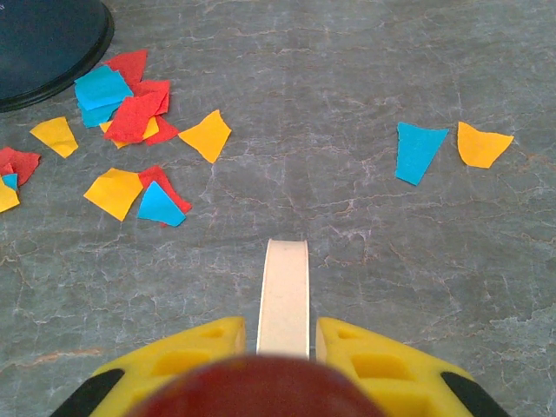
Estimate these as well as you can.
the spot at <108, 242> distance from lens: 0.30 m
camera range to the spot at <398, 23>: 0.41 m
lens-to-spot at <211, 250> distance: 0.29 m
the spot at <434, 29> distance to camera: 0.40 m
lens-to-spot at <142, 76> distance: 0.40 m
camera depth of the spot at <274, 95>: 0.37 m
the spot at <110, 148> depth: 0.36 m
